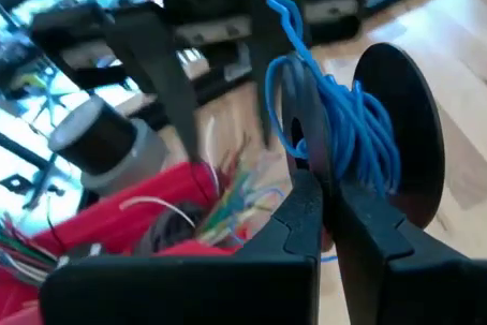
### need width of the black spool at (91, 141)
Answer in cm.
11.0 centimeters

